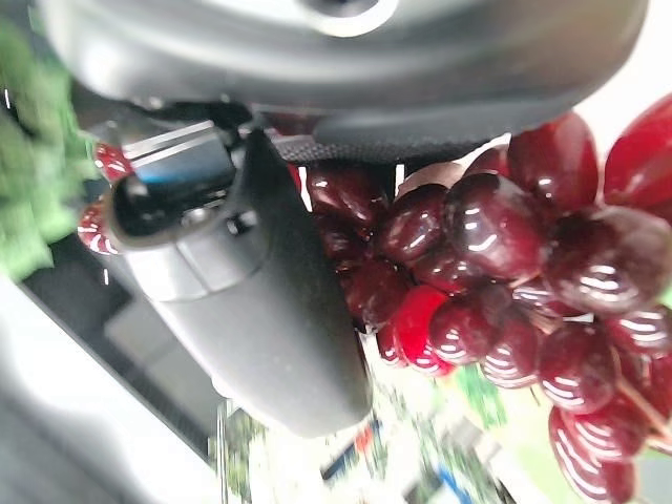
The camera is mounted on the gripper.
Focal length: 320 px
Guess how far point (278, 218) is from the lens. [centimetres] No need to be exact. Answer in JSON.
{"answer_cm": 6}
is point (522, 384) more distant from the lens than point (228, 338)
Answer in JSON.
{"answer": true}
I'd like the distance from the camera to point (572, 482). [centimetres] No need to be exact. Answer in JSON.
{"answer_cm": 10}
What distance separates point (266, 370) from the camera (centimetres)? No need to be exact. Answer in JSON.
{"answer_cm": 7}
